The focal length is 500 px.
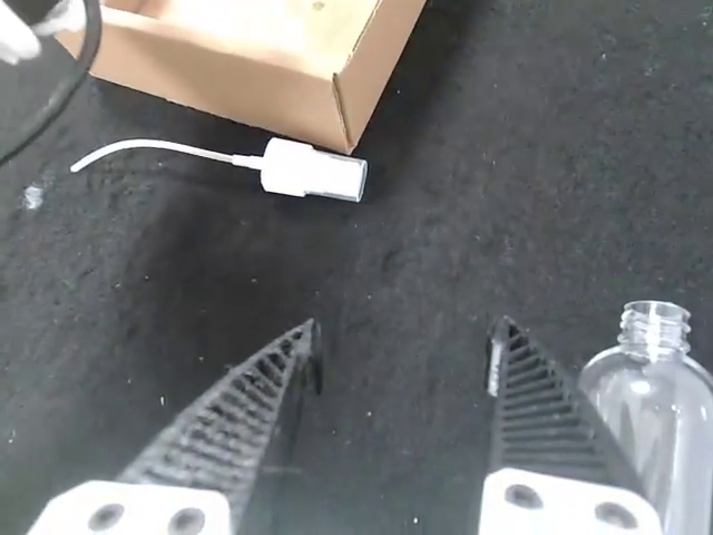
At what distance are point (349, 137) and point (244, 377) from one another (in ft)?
0.448

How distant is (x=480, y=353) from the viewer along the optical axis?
19.1cm

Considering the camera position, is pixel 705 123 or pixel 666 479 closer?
pixel 666 479

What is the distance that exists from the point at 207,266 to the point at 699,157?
20.7 centimetres

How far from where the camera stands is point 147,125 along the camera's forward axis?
0.794ft

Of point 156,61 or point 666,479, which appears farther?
point 156,61

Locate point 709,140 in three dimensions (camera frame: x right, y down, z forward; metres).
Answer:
(0.148, -0.050, 0.207)

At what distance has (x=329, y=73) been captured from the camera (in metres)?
0.182

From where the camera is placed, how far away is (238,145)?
0.766 ft

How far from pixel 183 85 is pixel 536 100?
15.9cm

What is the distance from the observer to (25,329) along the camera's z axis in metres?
0.215

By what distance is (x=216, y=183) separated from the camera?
0.744 ft

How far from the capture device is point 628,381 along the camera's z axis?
0.150 meters

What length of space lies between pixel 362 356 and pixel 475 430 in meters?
0.049

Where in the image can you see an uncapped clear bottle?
(657, 380)

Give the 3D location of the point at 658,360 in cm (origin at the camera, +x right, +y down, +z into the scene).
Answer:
(9.3, 2.9, 15.2)

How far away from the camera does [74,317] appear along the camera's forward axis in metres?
0.214
